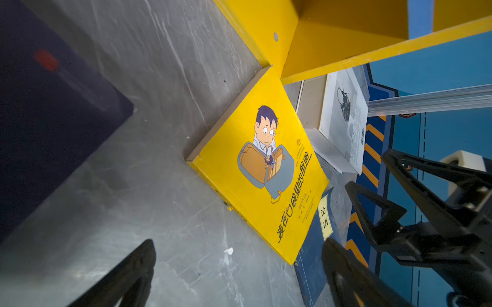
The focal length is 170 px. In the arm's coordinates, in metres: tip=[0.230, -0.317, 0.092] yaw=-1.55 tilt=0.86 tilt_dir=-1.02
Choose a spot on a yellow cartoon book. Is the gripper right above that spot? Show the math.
Yellow cartoon book: pixel (253, 157)
Going straight down, the gripper lands at: (174, 209)
Gap right in the image ≈ 0.083 m
Gap up in the image ≈ 0.036 m
Image right, in the arm's axes = (cos(yaw), sin(yaw)) = (cos(-1.55), sin(-1.55)) = (0.021, -1.000)
Image up, in the arm's axes = (-sin(yaw), cos(yaw)) = (1.000, 0.021)
Move = gap right · image right + gap up · image up = 0.083 · (0.021, -1.000) + 0.036 · (1.000, 0.021) = (0.038, -0.082) m
Target = tip + move = (0.230, -0.317) + (0.038, -0.082) = (0.268, -0.399) m
Length of the move = √(0.038² + (-0.082)²) = 0.090 m
Lined up (within 0.02 m)? 0.090 ≥ 0.02, so no
